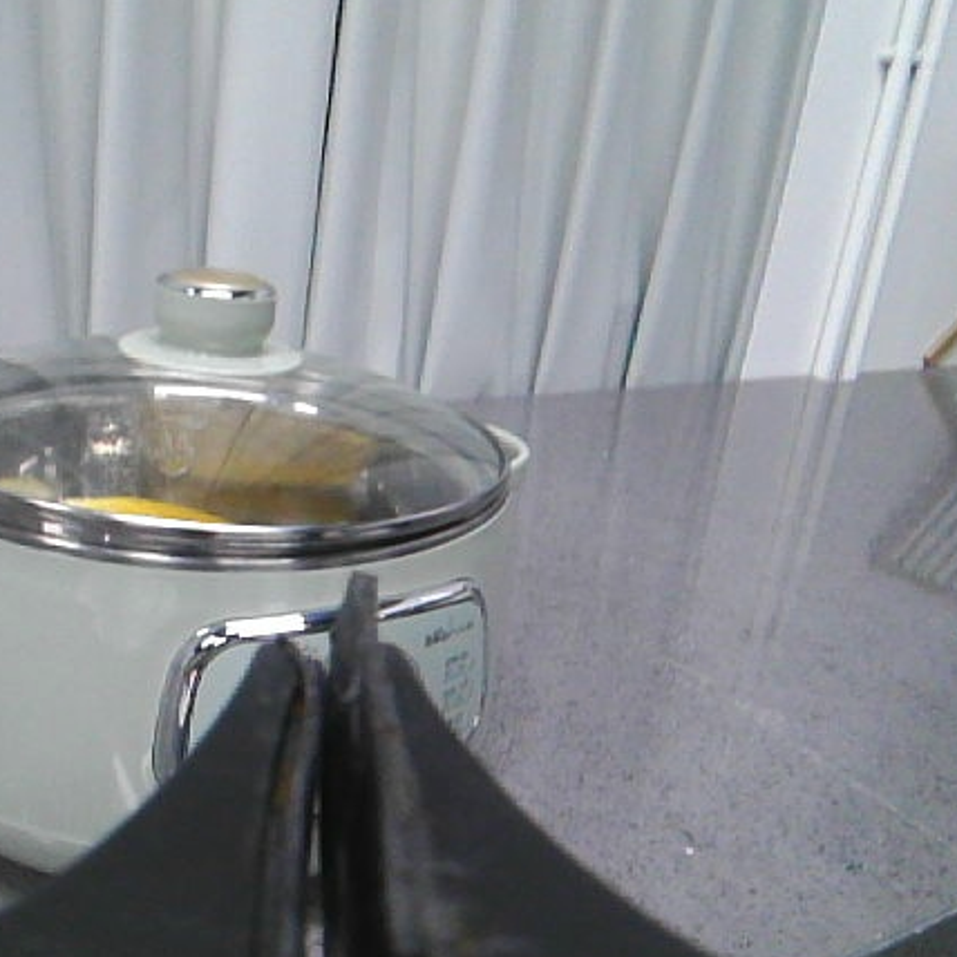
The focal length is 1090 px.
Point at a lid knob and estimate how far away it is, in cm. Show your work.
Location: (215, 311)
Edge pixels: (156, 305), (273, 317)
Size in pixels = sqrt((273 - 156)**2 + (317 - 305)**2) = 118 px
Physical size ~ 4.5 cm
Distance from the camera = focal length * physical size / size in pixels = 1090 * 4.5 / 118 = 41.6 cm
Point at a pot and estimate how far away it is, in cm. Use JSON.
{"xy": [97, 517], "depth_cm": 32.8}
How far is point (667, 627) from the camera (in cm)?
62.2
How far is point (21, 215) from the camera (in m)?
0.787
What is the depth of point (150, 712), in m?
0.340
